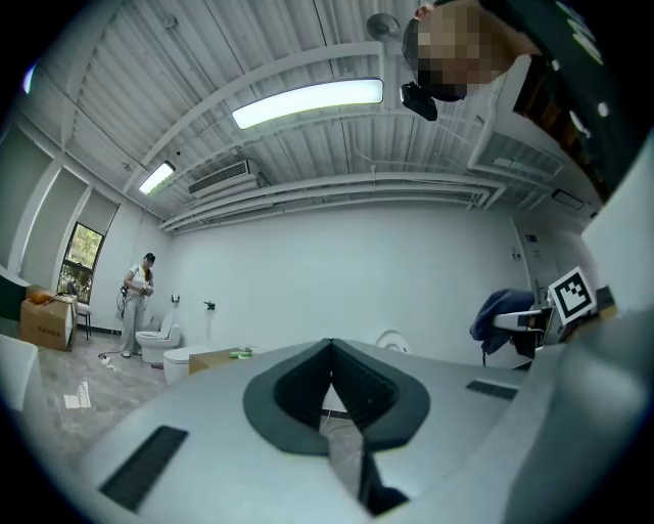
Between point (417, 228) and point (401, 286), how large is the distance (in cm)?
74.9

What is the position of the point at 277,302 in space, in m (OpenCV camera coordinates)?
(-0.608, 0.463, 1.758)

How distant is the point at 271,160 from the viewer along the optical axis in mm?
1651

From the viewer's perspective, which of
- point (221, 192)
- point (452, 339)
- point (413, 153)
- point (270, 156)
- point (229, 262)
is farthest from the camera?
point (229, 262)

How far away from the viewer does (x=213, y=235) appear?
2401 mm

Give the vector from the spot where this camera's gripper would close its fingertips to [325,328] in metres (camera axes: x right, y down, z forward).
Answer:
(-0.040, 0.627, 1.446)

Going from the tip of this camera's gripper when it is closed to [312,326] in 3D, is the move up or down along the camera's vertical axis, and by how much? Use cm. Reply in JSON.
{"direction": "down", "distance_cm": 62.9}

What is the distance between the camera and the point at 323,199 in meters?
1.94

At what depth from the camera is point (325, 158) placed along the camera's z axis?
1.64 m

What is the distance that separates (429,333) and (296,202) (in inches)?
89.93

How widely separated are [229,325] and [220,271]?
85.4 centimetres

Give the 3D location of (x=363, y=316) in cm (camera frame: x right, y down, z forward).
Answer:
(35.7, 54.6, 151.7)

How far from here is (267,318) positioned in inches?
67.60

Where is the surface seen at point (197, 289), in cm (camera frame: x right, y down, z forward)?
(-217.7, 42.5, 210.2)

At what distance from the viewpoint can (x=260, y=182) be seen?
179.4 cm

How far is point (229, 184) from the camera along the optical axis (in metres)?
1.74

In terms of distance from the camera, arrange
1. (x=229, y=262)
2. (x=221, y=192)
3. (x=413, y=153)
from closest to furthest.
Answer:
(x=413, y=153)
(x=221, y=192)
(x=229, y=262)

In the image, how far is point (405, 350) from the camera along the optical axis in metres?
1.21

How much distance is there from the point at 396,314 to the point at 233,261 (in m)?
2.28

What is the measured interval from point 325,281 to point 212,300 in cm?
176.8

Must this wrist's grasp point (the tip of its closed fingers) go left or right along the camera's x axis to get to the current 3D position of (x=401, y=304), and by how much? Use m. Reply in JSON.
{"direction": "right", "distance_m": 0.739}

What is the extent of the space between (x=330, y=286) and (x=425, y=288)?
3.384ft

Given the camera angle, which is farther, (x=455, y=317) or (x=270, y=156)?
(x=270, y=156)

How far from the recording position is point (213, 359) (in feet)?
3.10

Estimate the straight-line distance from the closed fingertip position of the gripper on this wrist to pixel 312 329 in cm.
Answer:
161.8

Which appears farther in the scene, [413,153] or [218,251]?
[218,251]

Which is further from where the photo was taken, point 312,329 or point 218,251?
point 218,251
